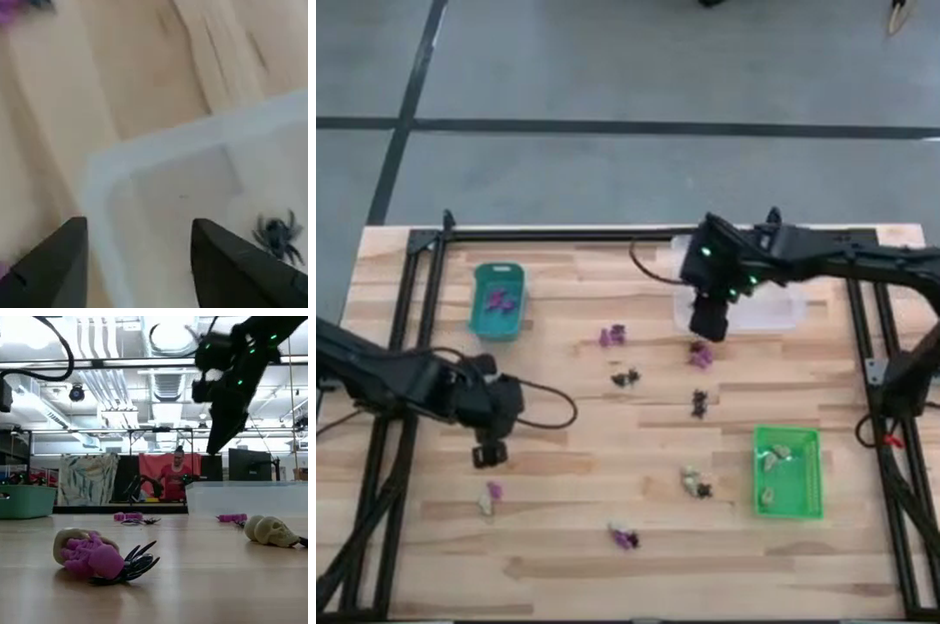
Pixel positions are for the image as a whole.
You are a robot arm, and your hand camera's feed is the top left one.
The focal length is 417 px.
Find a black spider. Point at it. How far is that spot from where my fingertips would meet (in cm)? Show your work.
Where the fingertips would meet: at (149, 241), depth: about 10.9 cm
Black spider: at (280, 237), depth: about 22.7 cm
Forward = object depth - fingertip depth = 22.7 - 10.9 = 11.8 cm
Right of the fingertips: about 8.3 cm
Down from the fingertips: about 1.8 cm
Straight-line distance = sqrt(forward^2 + right^2 + down^2) = sqrt(11.8^2 + 8.3^2 + 1.8^2) = 14.5 cm
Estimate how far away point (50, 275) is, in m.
0.073
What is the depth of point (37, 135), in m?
0.231
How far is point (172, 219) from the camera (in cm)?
22.7
